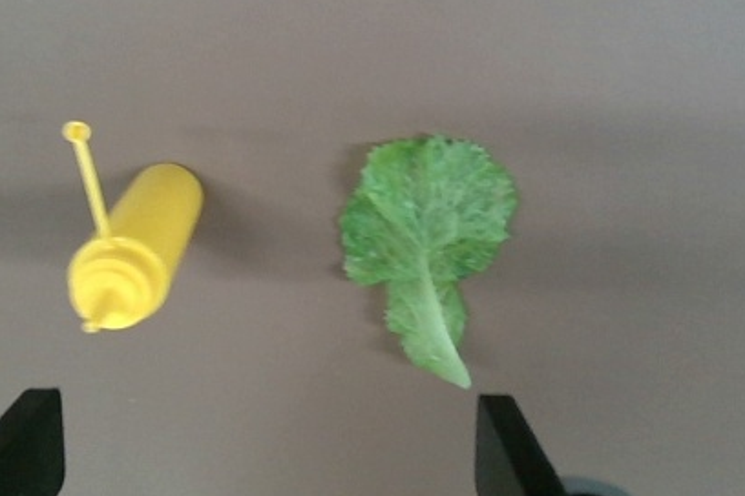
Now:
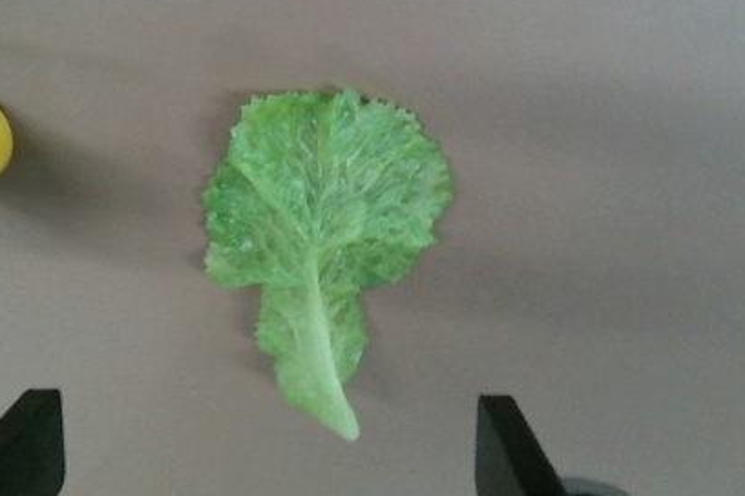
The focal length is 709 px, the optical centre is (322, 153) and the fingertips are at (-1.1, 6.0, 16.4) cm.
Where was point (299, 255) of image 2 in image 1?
[414, 256]
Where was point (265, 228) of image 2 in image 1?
[385, 240]
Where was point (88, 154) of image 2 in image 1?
[256, 200]
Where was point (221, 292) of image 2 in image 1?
[359, 289]
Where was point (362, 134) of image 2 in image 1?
[449, 164]
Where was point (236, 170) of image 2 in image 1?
[363, 200]
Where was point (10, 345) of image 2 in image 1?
[204, 347]
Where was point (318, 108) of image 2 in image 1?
[416, 150]
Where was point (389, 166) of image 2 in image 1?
[470, 186]
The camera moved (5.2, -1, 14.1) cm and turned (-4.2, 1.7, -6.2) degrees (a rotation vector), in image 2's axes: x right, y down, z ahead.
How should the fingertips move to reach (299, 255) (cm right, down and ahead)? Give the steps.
Same point in image 1: (414, 256)
Lens distortion: small
Without the rotation = (414, 256) rotated by (4.2, -1.7, 6.2) degrees = (383, 211)
Disparity in x = 383 − 299 = 84 px
Pixels from centre = 383 − 322 = 61 px
Depth = (focal length × move right − pixels from centre × move ahead) / disparity = (709 × 5.2 − 61 × 14.1) / 84 = (3686.8 − 860.1) / 84 = 2826.7 / 84 = 33.7 cm
Right of the camera = (x − centre x) × depth / focal length = (299 − 322) × 33.7 / 709 = -1.1 cm
Down from the camera = (y − centre y) × depth / focal length = (255 − 153) × 33.7 / 709 = 4.8 cm
Offset = (right, down, depth) − fingertips = (-1.1, 4.8, 33.7) − (-1.1, 6.0, 16.4) = (0.0, -1.2, 17.3) cm
Between the fingers? no
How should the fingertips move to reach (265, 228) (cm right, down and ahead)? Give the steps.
Same point in image 1: (385, 240)
Lens distortion: small
Without the rotation = (385, 240) rotated by (4.2, -1.7, 6.2) degrees = (357, 193)
Disparity in x = 357 − 265 = 92 px
Pixels from centre = 357 − 322 = 35 px
Depth = (focal length × move right − pixels from centre × move ahead) / disparity = (709 × 5.2 − 35 × 14.1) / 92 = (3686.8 − 493.5) / 92 = 3193.3 / 92 = 34.7 cm
Right of the camera = (x − centre x) × depth / focal length = (265 − 322) × 34.7 / 709 = -2.8 cm
Down from the camera = (y − centre y) × depth / focal length = (228 − 153) × 34.7 / 709 = 3.7 cm
Offset = (right, down, depth) − fingertips = (-2.8, 3.7, 34.7) − (-1.1, 6.0, 16.4) = (-1.7, -2.3, 18.3) cm
Between the fingers? no
